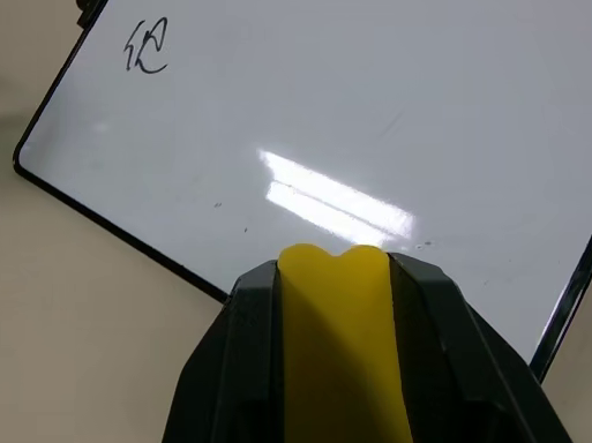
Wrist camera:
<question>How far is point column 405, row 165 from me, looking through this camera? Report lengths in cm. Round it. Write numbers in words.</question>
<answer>Eighteen centimetres.</answer>
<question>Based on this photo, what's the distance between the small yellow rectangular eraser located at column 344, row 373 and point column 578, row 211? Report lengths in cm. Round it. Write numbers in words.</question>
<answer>Eleven centimetres.</answer>
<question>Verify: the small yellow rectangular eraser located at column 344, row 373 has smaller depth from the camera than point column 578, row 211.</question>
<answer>Yes.</answer>
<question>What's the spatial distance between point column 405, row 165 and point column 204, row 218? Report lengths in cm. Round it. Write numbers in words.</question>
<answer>Nine centimetres.</answer>
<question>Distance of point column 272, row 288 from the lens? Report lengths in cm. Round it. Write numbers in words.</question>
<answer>Eight centimetres.</answer>
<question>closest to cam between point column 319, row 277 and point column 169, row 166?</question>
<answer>Point column 319, row 277.</answer>
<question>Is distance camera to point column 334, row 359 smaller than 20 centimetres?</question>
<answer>Yes.</answer>
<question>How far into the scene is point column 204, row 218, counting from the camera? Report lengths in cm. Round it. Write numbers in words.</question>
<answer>Twenty centimetres.</answer>
